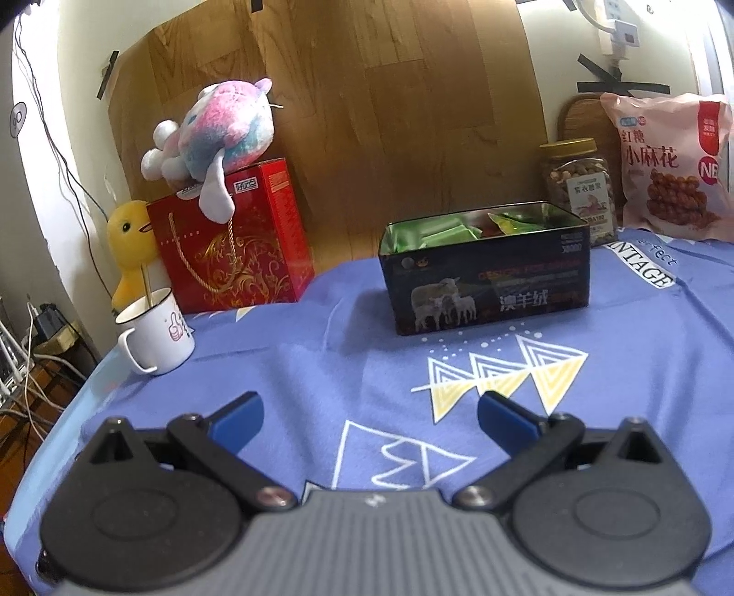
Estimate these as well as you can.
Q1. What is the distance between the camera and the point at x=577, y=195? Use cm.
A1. 38.1cm

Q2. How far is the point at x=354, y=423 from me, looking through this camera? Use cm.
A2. 24.0cm

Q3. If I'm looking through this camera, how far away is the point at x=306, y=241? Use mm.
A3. 516mm

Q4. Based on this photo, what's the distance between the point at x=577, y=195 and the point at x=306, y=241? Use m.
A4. 0.406m

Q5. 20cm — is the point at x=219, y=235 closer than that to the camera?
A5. nope

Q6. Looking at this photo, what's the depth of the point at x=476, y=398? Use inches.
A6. 9.2in

